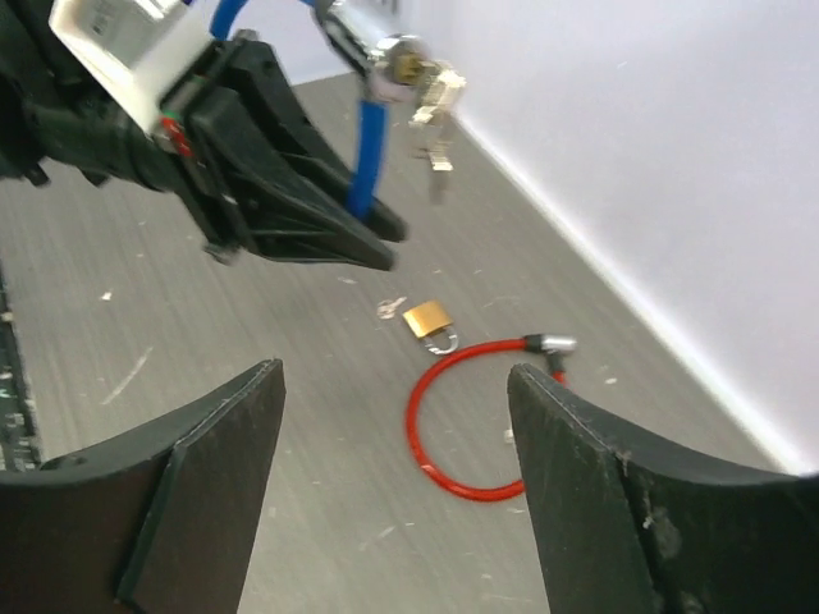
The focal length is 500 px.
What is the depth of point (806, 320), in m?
0.528
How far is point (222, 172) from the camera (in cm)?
22.9
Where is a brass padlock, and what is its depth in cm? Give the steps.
Location: (428, 319)
Opposite edges: (417, 306), (452, 352)
Apparent size = sqrt((452 - 417)**2 + (352 - 306)**2) = 58 px
Physical size ~ 7.1 cm
Depth = focal length * physical size / apparent size = 500 * 7.1 / 58 = 61.2 cm
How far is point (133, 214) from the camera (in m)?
0.685
